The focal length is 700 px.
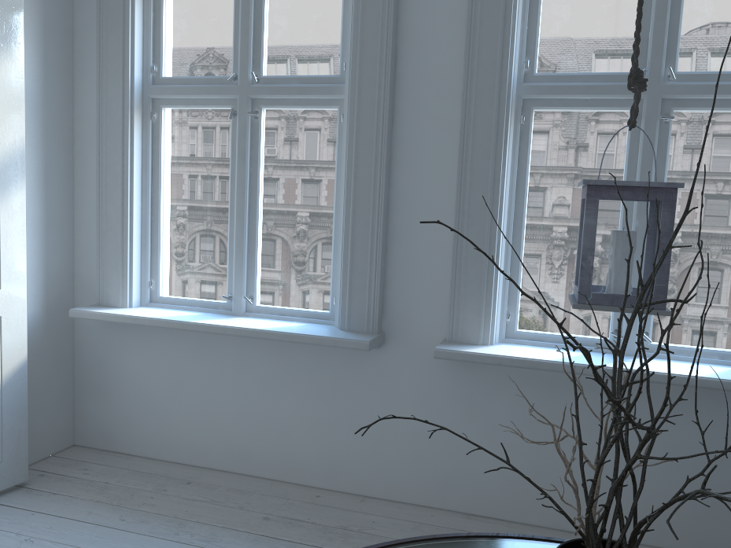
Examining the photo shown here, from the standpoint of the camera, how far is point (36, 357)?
327 centimetres

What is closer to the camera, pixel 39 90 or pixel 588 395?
pixel 588 395

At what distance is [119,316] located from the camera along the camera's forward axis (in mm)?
3144

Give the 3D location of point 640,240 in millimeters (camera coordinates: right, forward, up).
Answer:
(666, 1692, 82)

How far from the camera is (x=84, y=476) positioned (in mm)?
3170

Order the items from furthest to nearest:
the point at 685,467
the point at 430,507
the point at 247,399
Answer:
the point at 247,399 → the point at 430,507 → the point at 685,467

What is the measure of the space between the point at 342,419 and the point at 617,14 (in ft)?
6.61

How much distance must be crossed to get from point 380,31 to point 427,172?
60cm

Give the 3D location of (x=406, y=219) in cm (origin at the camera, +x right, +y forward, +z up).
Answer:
(17, 296, 23)

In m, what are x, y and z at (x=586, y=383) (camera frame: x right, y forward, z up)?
(0.89, 2.79, -0.44)

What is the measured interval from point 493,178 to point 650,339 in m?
0.89

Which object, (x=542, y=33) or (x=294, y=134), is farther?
(x=294, y=134)

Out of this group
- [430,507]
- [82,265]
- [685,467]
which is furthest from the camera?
[82,265]

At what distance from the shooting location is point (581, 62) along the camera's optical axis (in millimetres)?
2774

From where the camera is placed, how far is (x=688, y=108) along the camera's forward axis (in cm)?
266

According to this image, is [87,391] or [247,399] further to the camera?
[87,391]

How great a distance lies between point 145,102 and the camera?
10.9 ft

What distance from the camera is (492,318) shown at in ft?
9.33

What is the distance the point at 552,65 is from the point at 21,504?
2813 mm

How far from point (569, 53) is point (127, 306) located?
7.44ft

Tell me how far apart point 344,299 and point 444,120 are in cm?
86

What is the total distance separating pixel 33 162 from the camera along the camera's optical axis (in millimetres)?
3173

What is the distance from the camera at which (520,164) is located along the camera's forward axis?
2.85 meters
